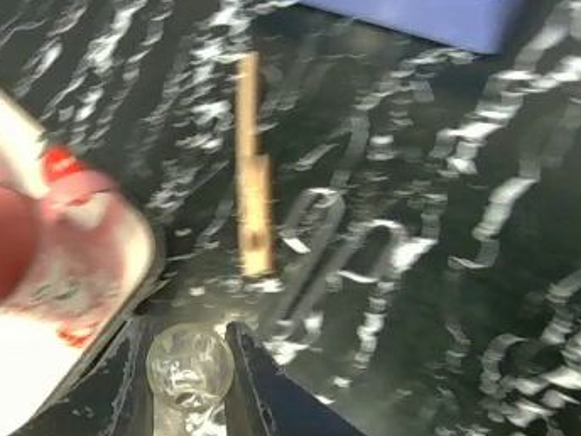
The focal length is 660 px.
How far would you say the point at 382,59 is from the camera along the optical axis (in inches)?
20.01

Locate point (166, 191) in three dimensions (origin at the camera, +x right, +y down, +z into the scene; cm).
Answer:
(-9.9, -2.1, 52.3)

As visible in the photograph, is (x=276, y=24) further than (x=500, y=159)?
Yes

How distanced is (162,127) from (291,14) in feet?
0.448

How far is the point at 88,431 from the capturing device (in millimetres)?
80

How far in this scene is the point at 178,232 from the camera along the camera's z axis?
510mm

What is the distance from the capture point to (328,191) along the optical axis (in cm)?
48.8

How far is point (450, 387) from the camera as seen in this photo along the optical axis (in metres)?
0.432

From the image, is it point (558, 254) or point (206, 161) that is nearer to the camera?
point (558, 254)

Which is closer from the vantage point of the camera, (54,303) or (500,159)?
(54,303)

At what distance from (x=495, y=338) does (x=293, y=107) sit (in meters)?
0.220

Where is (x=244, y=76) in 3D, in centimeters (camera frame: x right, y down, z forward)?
(-3.7, -11.0, 52.0)

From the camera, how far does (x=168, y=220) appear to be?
0.515m

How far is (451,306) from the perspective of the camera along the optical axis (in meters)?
0.446

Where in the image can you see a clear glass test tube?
(188,369)

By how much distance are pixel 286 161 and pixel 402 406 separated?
0.635 ft

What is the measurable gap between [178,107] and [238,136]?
6.2 centimetres

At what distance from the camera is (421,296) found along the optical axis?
45.3 centimetres
